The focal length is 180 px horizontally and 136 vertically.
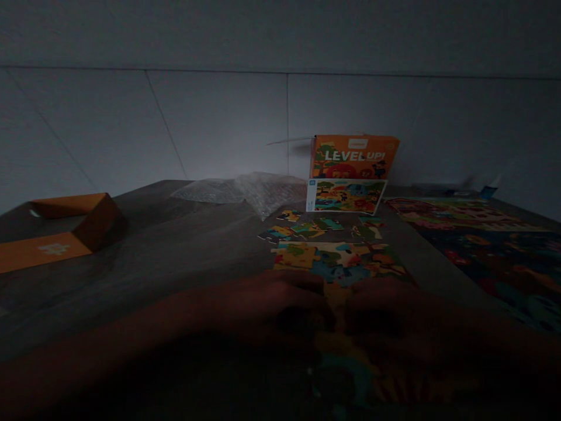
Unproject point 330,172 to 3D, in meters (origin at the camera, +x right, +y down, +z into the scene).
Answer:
(0.130, -0.129, 0.456)

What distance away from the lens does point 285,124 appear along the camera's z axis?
588mm

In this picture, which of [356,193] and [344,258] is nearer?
[344,258]

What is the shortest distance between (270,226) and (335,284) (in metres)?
0.211

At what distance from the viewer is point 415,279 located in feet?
0.786

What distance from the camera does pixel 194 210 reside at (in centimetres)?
51.7

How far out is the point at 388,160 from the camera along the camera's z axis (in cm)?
41.7

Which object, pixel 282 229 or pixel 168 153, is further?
pixel 168 153

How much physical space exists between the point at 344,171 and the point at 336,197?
0.095 metres

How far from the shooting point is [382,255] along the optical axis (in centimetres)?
28.4

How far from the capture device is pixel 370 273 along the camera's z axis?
0.257m

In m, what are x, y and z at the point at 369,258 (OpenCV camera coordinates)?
(0.147, 0.104, 0.281)

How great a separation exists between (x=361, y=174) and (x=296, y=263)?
33.9 centimetres

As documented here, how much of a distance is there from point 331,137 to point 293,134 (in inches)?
9.62

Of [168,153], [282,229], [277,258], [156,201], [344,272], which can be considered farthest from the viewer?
[168,153]

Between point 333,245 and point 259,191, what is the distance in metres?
0.252

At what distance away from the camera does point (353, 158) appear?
425 mm

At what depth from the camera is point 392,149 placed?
0.401 metres

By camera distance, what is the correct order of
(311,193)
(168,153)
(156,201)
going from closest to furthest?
(311,193)
(156,201)
(168,153)

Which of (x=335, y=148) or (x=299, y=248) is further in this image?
(x=335, y=148)

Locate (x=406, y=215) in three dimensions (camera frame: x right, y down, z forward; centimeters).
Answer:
(32.4, 1.7, 42.9)

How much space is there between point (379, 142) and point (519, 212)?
0.495 m

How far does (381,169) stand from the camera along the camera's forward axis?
43.3 centimetres
